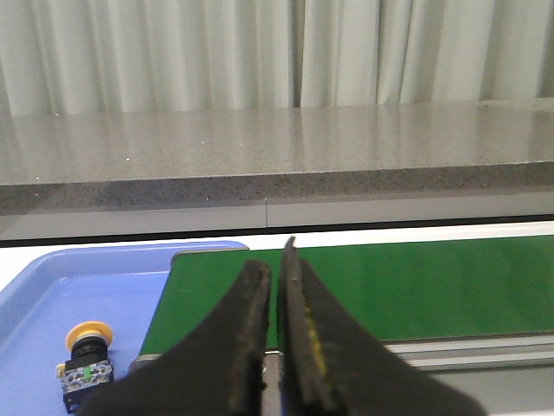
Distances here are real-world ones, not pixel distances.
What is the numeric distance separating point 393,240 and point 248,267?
52.4 centimetres

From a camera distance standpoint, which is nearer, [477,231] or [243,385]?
[243,385]

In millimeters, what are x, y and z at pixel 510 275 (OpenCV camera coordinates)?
(205, 76, 378)

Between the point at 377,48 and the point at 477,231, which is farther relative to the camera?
the point at 377,48

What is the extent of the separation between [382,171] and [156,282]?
1.119ft

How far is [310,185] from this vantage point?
2.007ft

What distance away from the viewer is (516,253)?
1.360ft

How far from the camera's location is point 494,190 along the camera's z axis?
0.633m

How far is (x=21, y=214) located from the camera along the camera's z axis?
60.1cm

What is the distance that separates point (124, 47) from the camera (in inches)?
42.09

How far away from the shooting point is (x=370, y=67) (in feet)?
3.706

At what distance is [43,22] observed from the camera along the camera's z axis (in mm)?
1047

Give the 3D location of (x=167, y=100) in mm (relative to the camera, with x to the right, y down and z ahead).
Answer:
(-296, -236, 1145)

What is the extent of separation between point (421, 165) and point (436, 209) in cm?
7.2

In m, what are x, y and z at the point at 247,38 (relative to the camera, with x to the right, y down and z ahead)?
(-0.078, -0.385, 1.093)

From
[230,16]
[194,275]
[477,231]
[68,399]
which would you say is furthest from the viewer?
[230,16]

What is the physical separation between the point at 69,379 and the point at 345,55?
3.252 feet

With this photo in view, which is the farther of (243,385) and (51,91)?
(51,91)

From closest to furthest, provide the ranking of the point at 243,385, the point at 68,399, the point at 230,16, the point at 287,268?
the point at 243,385 < the point at 287,268 < the point at 68,399 < the point at 230,16

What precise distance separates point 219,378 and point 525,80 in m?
1.358

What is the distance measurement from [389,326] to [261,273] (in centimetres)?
24.2

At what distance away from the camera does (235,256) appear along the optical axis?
1.401 ft

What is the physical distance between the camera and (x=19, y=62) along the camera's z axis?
106.3 cm
